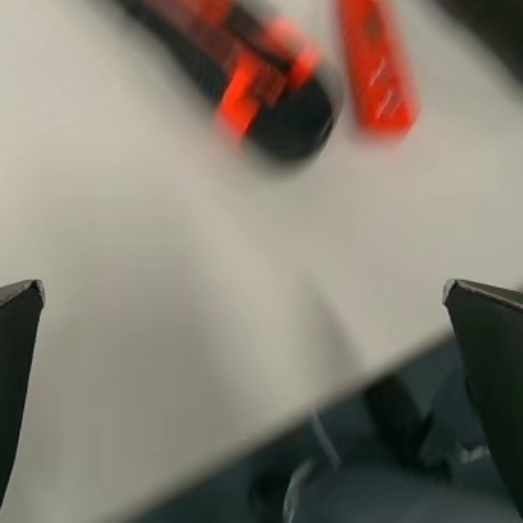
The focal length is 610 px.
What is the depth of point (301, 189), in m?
0.185
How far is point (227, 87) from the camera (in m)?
0.184
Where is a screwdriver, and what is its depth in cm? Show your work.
Location: (382, 90)
Endpoints: (341, 26), (388, 15)
Apparent span = √((388 − 341)² + (26 − 15)²) = 48 px
Actual span ≈ 1.6 cm
Distance = focal length × actual span ÷ apparent span = 610 × 1.6 ÷ 48 = 20.3 cm
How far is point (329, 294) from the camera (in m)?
0.174
